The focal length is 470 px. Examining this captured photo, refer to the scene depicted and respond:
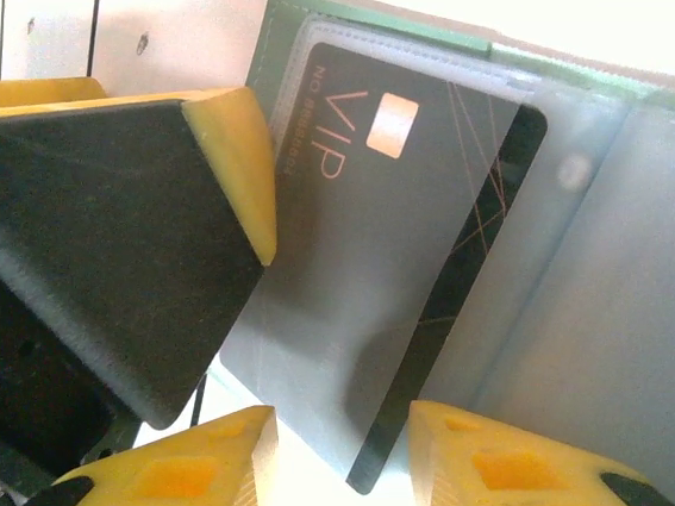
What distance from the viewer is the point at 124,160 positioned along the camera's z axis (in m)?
0.07

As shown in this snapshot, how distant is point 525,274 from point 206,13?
118 mm

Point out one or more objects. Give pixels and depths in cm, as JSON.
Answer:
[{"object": "green card holder", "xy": [617, 358], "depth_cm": 7.6}]

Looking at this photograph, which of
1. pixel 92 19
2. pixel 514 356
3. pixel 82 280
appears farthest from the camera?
pixel 92 19

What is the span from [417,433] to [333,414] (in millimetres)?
29

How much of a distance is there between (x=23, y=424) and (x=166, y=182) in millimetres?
44

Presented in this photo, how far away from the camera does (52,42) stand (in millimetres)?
202

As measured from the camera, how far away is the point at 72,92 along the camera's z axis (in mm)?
164

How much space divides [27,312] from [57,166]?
23mm

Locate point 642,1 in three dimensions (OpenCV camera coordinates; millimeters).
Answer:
(48, -40, 74)

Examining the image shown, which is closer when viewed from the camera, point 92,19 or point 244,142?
point 244,142

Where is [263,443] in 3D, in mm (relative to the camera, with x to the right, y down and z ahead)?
(-13, 33, 80)

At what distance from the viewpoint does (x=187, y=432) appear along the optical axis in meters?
0.08

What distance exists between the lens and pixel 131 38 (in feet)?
0.54

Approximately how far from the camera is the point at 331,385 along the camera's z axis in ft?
0.35

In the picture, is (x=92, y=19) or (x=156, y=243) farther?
(x=92, y=19)

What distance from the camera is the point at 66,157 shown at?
0.202 feet

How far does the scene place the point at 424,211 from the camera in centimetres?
9.0
